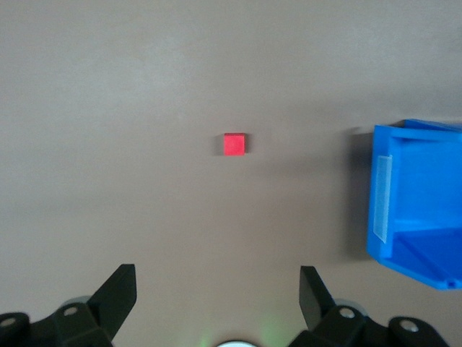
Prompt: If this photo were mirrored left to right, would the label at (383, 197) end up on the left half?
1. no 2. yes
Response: 2

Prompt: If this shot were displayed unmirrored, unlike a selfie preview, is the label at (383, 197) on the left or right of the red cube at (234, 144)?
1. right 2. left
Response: 1

